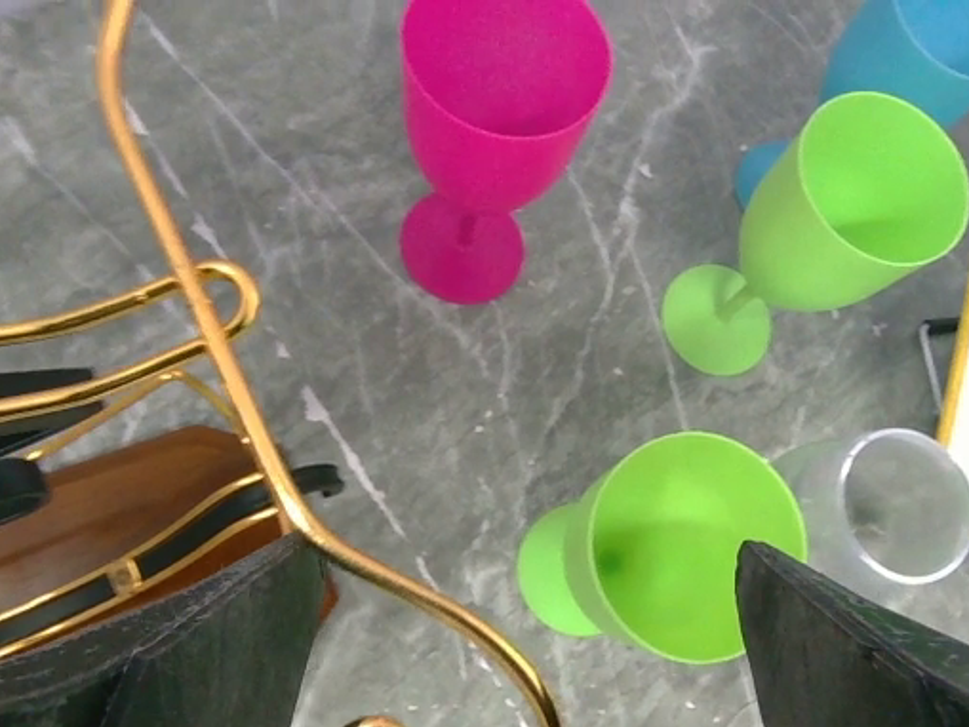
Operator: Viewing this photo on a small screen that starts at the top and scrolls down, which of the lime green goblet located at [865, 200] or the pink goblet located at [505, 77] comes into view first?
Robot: the pink goblet
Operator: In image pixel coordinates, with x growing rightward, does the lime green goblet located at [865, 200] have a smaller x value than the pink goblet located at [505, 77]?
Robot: no
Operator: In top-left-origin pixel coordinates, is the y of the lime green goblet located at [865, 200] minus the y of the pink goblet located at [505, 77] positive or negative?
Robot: positive
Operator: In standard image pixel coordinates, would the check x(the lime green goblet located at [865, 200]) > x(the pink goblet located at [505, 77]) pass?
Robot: yes
